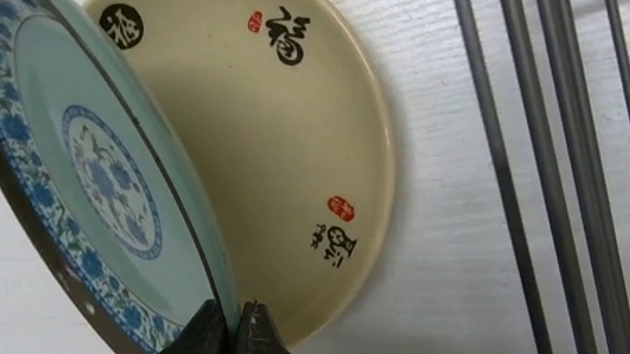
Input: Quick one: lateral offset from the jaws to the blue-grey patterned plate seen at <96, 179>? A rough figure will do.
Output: 5 centimeters left
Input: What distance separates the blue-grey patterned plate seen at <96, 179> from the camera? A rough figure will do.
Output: 19 centimeters
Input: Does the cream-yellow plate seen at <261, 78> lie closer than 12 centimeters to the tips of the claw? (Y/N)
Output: Y
